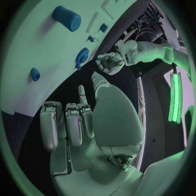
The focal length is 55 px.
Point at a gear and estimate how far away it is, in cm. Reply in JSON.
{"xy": [81, 57], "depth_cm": 18.0}
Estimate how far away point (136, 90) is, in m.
1.715
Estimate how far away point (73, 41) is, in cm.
10.0
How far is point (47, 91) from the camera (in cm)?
13.5
